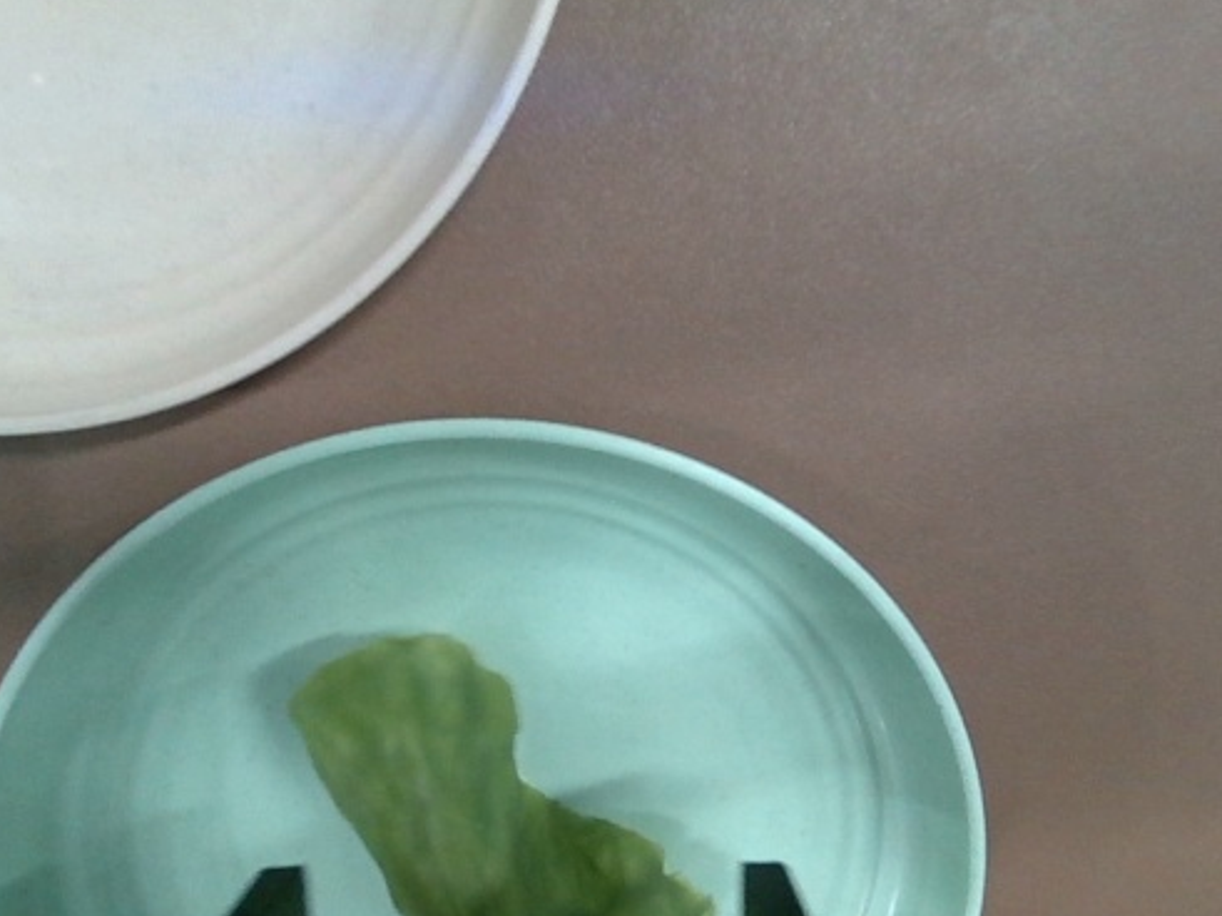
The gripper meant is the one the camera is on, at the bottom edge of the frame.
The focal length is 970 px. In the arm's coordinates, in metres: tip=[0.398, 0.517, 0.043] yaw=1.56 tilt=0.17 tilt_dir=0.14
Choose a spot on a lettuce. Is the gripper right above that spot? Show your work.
Lettuce: pixel (496, 879)
Where the gripper would land: (533, 752)
Offset right in the picture: about -0.007 m
Offset up in the picture: about -0.017 m
Picture right, in the arm's axes = (cos(yaw), sin(yaw)) = (cos(1.56), sin(1.56)) = (0.011, 1.000)
Picture up, in the arm's axes = (-sin(yaw), cos(yaw)) = (-1.000, 0.011)
Move = offset right * picture right + offset up * picture up = -0.007 * (0.011, 1.000) + (-0.017) * (-1.000, 0.011) = (0.017, -0.007) m
Target = tip + move = (0.398, 0.517) + (0.017, -0.007) = (0.415, 0.510) m
Length of the move = sqrt(0.017^2 + (-0.007)^2) = 0.018 m
Lined up (within 0.02 m)? 0.018 < 0.02, so yes
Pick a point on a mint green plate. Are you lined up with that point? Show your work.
Mint green plate: pixel (785, 665)
Where the gripper would land: (533, 752)
Offset right in the picture: about 0.055 m
Offset up in the picture: about 0.021 m
Picture right, in the arm's axes = (cos(yaw), sin(yaw)) = (cos(1.56), sin(1.56)) = (0.011, 1.000)
Picture up, in the arm's axes = (-sin(yaw), cos(yaw)) = (-1.000, 0.011)
Move = offset right * picture right + offset up * picture up = 0.055 * (0.011, 1.000) + 0.021 * (-1.000, 0.011) = (-0.020, 0.055) m
Target = tip + move = (0.398, 0.517) + (-0.020, 0.055) = (0.378, 0.572) m
Length of the move = sqrt((-0.020)^2 + 0.055^2) = 0.059 m
Lined up (within 0.02 m)? 0.059 >= 0.02, so no
